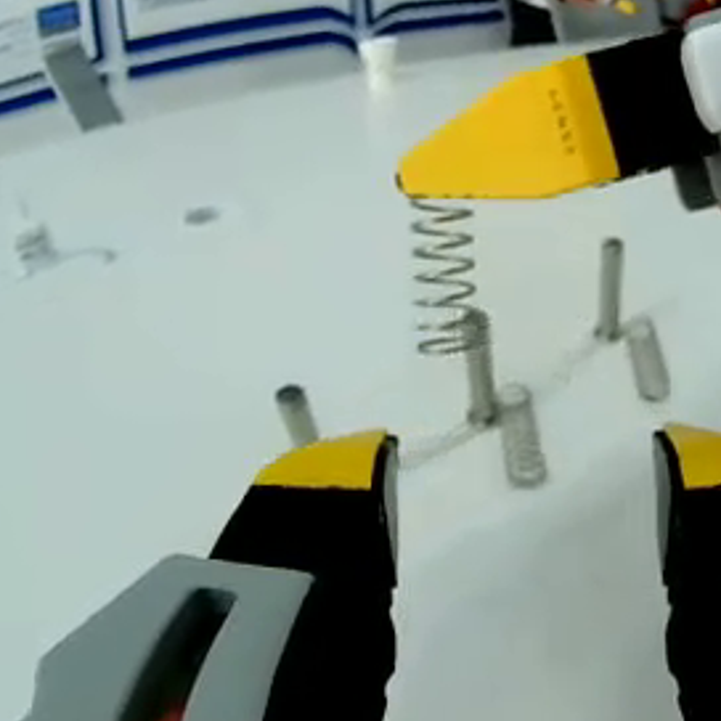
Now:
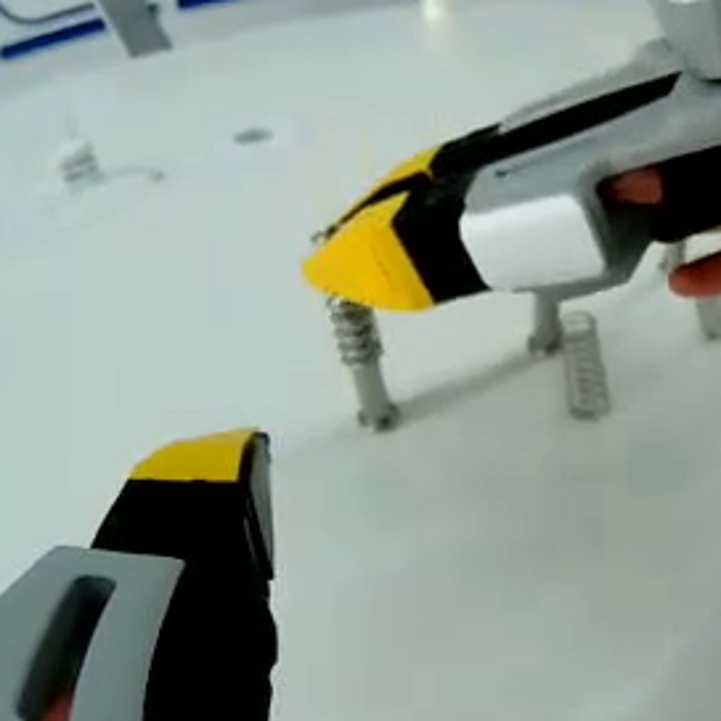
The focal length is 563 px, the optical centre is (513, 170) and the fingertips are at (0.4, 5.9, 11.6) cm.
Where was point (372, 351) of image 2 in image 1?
[313, 432]
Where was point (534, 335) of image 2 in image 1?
[472, 408]
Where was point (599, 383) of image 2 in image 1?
[536, 453]
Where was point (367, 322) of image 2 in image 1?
[306, 406]
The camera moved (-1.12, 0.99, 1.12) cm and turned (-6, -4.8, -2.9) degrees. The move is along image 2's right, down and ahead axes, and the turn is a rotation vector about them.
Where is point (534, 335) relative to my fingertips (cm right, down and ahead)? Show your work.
Same point in image 1: (472, 408)
Lens distortion: too large to triangulate
Depth ≈ 23.7 cm
Right of the camera ≈ 0.9 cm
Down from the camera ≈ 7.2 cm
From the fingertips = (right, down, depth) - fingertips = (0.9, 7.2, 23.7) - (0.4, 5.9, 11.6) = (0.5, 1.3, 12.1) cm
Between the fingers? no
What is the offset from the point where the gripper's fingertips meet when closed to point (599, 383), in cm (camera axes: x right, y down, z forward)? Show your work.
Same point in image 1: (536, 453)
Lens distortion: too large to triangulate
Depth ≈ 21.6 cm
Right of the camera ≈ 3.5 cm
Down from the camera ≈ 8.7 cm
From the fingertips = (right, down, depth) - fingertips = (3.5, 8.7, 21.6) - (0.4, 5.9, 11.6) = (3.1, 2.8, 10.0) cm
Between the fingers? no
